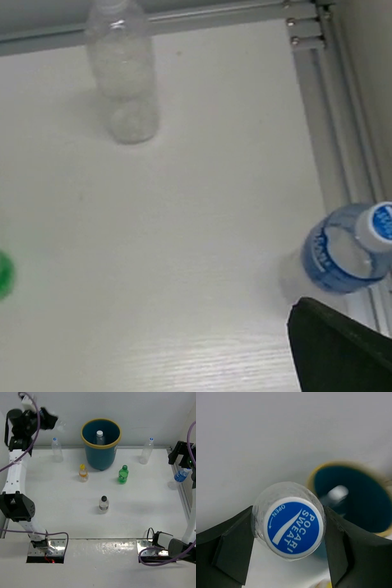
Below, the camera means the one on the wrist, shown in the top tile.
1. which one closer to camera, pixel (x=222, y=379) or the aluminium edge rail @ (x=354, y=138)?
pixel (x=222, y=379)
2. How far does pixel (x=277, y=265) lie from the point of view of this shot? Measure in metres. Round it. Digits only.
0.54
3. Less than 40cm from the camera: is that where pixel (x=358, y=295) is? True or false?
false
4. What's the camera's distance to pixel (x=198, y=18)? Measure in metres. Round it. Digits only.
0.69
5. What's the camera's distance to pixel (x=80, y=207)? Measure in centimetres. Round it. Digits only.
57
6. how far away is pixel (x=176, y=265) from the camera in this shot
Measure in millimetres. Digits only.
542
